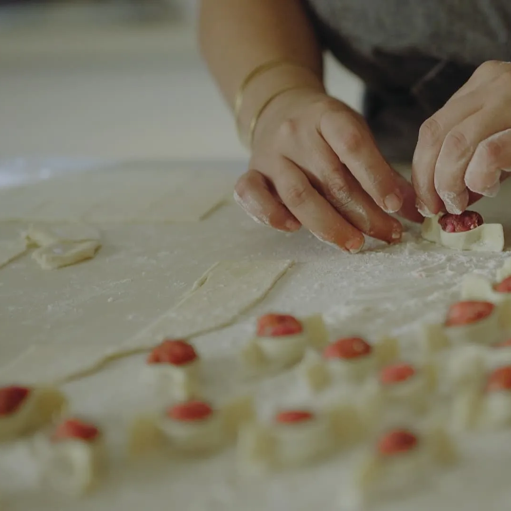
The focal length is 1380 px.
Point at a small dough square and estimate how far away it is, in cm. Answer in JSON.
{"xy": [60, 233], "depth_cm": 82.1}
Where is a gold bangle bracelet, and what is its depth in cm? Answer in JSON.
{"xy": [262, 110], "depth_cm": 83.3}
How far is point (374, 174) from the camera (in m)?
0.746
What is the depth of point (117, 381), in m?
0.609
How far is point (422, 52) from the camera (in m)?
0.874
